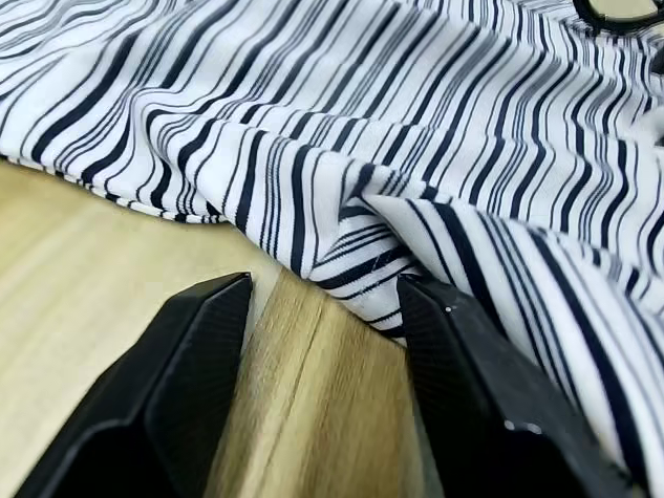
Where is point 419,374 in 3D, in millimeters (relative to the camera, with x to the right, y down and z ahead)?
(20, 29, 72)

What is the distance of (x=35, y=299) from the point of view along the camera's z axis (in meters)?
0.098

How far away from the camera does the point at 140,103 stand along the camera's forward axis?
0.127 metres

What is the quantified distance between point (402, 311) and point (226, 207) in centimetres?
6.8

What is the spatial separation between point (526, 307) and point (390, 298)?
0.115 ft

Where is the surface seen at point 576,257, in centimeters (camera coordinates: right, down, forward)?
(6.0, 0.2, 7.8)

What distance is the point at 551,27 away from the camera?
7.77 inches

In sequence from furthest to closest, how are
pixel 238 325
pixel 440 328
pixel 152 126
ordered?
1. pixel 152 126
2. pixel 238 325
3. pixel 440 328

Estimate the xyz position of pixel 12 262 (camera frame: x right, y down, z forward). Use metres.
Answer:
(-0.103, 0.004, 0.102)

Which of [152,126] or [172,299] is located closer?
[172,299]

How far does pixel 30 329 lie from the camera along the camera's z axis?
9.3cm

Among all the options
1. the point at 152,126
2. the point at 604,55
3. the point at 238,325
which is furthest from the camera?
the point at 604,55

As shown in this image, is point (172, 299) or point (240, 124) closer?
point (172, 299)

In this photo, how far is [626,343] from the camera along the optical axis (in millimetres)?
67

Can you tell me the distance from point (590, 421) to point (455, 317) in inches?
1.35

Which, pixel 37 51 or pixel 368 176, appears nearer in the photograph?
pixel 368 176

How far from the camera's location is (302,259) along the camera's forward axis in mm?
104

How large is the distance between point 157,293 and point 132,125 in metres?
0.068

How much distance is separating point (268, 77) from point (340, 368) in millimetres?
124

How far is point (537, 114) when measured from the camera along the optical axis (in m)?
0.157

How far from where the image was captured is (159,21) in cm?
14.0

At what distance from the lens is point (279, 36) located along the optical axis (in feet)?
0.494

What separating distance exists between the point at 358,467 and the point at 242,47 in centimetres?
16.3
